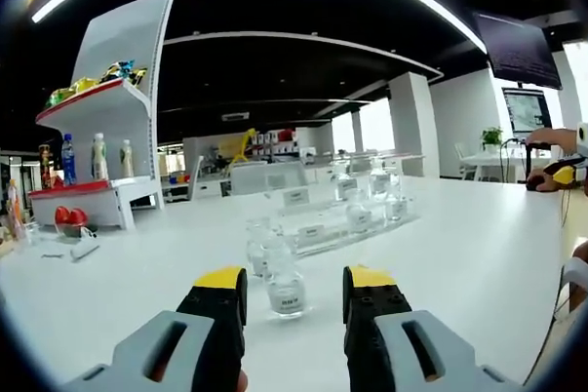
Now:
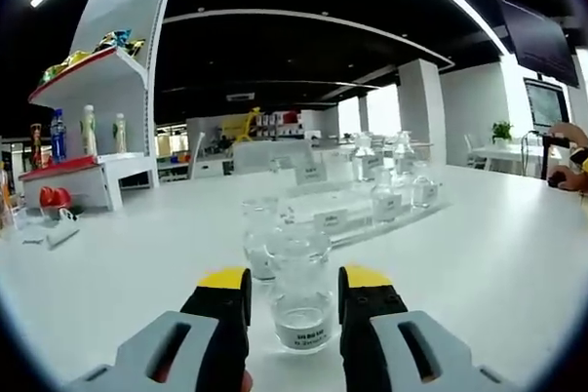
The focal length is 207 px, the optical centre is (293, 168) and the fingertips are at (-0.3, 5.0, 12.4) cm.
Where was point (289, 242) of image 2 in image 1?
[280, 250]
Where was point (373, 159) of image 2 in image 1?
[348, 183]
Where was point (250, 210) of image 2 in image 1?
[249, 226]
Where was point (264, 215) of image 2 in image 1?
[260, 230]
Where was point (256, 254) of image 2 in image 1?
[256, 258]
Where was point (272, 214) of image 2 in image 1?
[266, 229]
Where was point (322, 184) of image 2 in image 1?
[305, 206]
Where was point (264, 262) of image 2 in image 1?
[262, 263]
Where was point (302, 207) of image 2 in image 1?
[289, 223]
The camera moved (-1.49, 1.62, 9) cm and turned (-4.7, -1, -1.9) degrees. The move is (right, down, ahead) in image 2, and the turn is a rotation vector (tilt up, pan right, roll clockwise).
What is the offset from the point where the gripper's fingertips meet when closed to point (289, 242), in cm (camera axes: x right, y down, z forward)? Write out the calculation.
Match in image 1: (280, 250)
Lens distortion: too large to triangulate
Depth: about 11.2 cm
Right of the camera: about -0.2 cm
Down from the camera: about 4.2 cm
Offset = (right, down, depth) - fingertips = (-0.2, 4.2, 11.2) - (-0.3, 5.0, 12.4) = (0.1, -0.8, -1.2) cm
Would the fingertips close on that exact spot? yes
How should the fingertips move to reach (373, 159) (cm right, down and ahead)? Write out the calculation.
Match in image 1: (348, 183)
Lens distortion: too large to triangulate
Depth: about 34.2 cm
Right of the camera: about 14.1 cm
Down from the camera: about -1.6 cm
Offset = (right, down, depth) - fingertips = (14.1, -1.6, 34.2) - (-0.3, 5.0, 12.4) = (14.4, -6.6, 21.8) cm
Would the fingertips close on that exact spot? no
